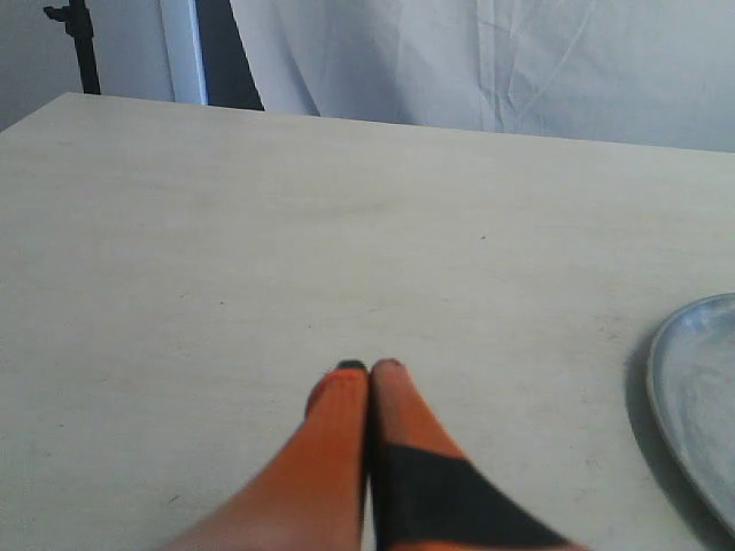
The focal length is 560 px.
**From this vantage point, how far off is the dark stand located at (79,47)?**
about 70.7 cm

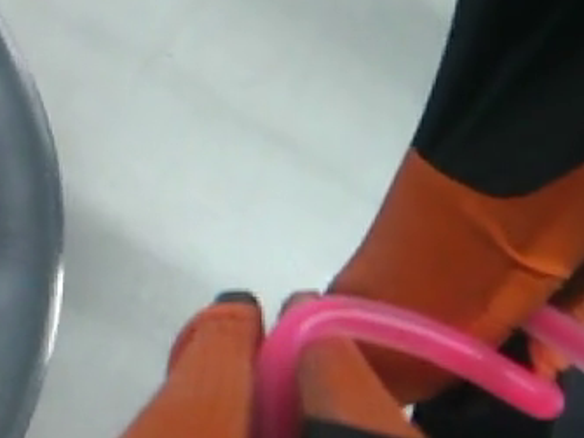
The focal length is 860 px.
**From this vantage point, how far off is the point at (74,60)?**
about 27.4 cm

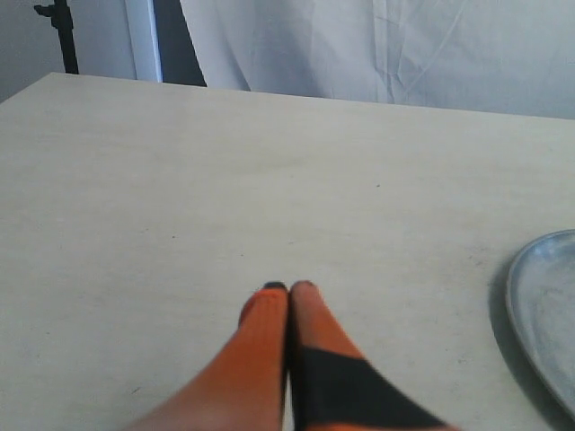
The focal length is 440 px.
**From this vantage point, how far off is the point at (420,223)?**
about 41.5 cm

